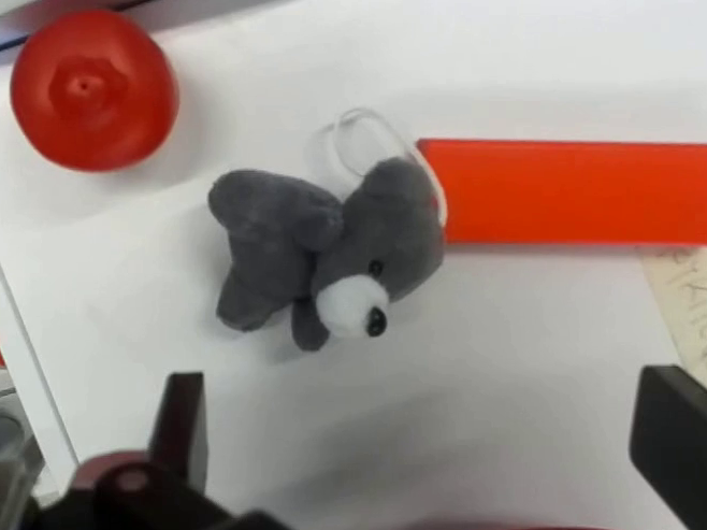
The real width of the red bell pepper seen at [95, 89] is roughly 39 mm.
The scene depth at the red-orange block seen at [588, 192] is 224 mm.
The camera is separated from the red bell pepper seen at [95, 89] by 185 mm.
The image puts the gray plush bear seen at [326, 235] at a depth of 201 mm.
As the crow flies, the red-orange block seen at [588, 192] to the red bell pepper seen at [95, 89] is 138 mm.
